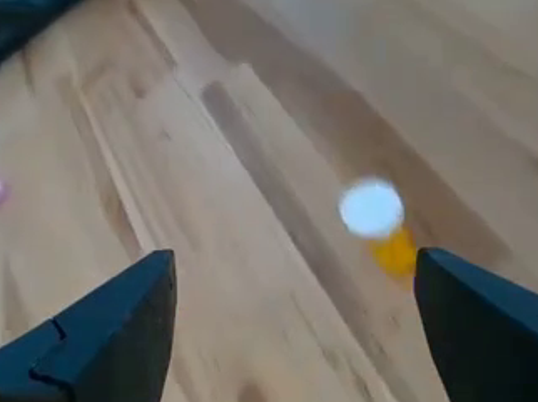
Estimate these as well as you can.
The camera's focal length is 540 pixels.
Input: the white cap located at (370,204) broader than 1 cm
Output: yes
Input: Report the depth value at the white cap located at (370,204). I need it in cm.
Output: 23.9
